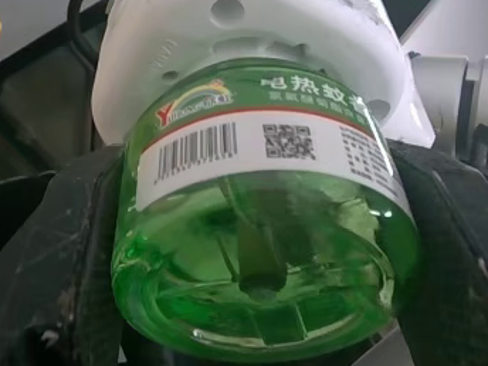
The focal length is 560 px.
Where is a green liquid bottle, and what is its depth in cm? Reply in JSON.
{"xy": [261, 230], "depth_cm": 6.8}
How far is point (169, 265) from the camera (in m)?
0.071
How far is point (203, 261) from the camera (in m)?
0.072
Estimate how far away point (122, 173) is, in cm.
8.1
